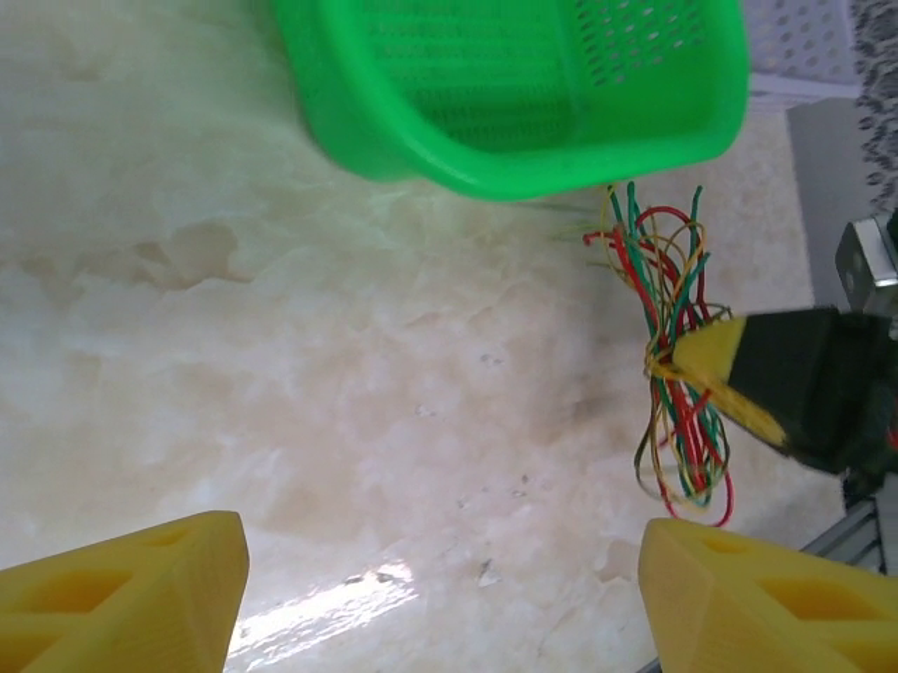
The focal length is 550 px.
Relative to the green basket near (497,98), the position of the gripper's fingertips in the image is lower.
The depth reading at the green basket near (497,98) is 0.322 m.
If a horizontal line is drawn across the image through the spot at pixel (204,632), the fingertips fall above it.
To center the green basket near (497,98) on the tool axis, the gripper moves 0.031 m to the right and 0.058 m up.
